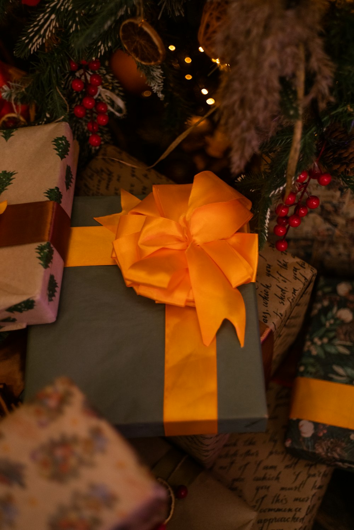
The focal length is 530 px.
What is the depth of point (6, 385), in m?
0.635
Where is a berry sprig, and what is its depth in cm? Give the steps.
Pixel: (297, 203)
Edges: (275, 247), (319, 157)
Apparent span = sqrt((319 - 275)^2 + (247 - 157)^2) = 100 px
Real span: about 12.6 cm
Distance = focal length * real span / apparent span = 530 * 12.6 / 100 = 66.8 cm
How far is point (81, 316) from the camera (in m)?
0.587
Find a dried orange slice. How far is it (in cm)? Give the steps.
Pixel: (142, 41)
Edges: (124, 21), (161, 62)
Apparent span = sqrt((161 - 124)^2 + (62 - 21)^2) = 55 px
Real span: about 5.8 cm
Distance = focal length * real span / apparent span = 530 * 5.8 / 55 = 55.9 cm
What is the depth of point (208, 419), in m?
0.526
